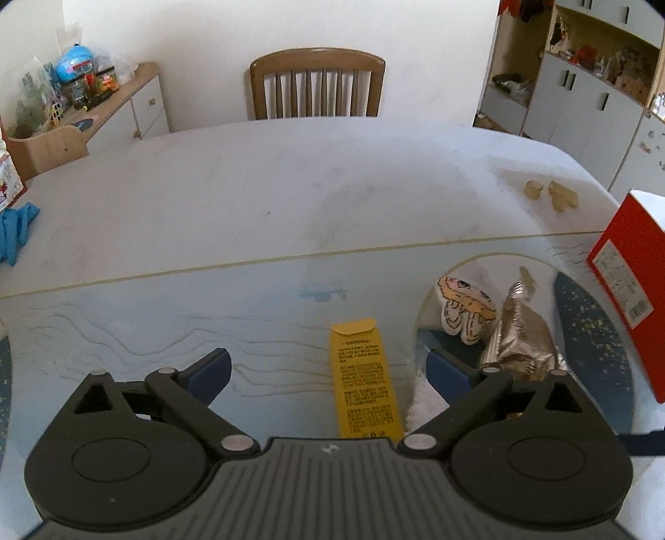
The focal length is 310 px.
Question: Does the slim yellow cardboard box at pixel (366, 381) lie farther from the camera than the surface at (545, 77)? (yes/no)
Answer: no

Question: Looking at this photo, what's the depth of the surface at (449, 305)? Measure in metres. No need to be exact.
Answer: 0.21

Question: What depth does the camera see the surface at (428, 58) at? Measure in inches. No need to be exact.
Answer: 38

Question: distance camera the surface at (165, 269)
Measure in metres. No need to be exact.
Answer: 0.25

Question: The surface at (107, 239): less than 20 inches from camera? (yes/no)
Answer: yes

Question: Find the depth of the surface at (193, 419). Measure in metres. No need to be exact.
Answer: 0.07

